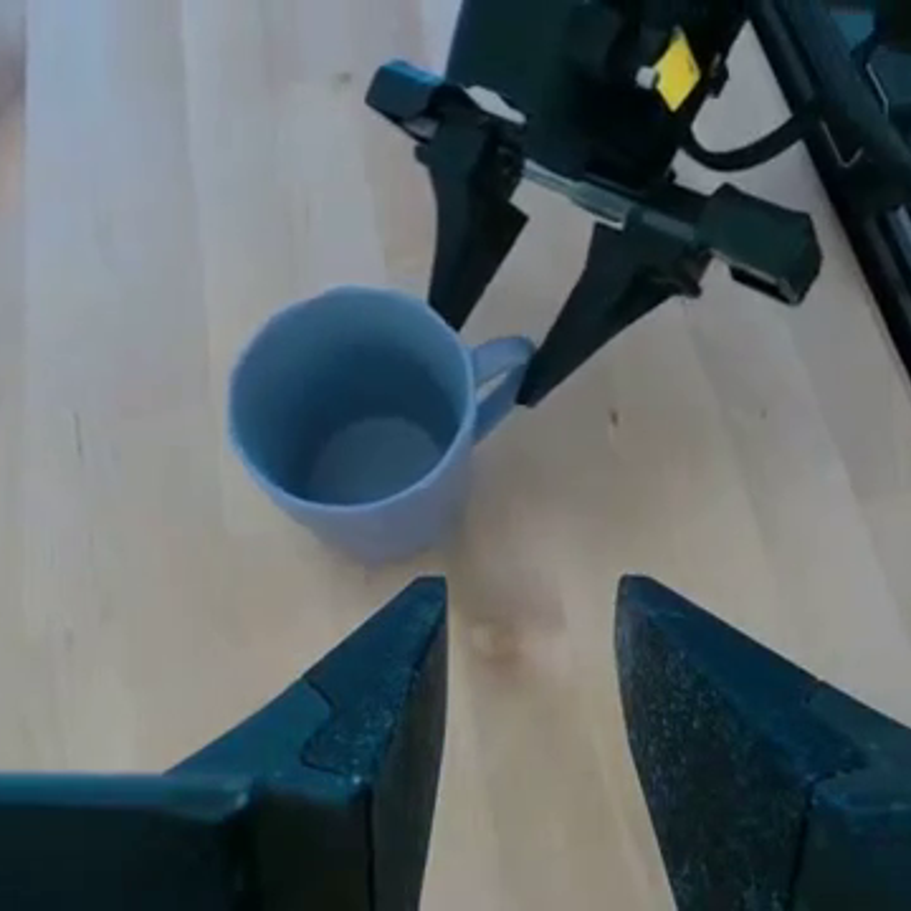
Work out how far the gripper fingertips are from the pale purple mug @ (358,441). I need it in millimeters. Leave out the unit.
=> 273
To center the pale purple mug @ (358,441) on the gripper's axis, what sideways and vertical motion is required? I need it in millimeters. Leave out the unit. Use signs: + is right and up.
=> [-55, -63]
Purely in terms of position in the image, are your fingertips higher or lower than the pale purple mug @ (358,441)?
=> lower
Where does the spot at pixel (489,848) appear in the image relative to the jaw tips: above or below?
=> below
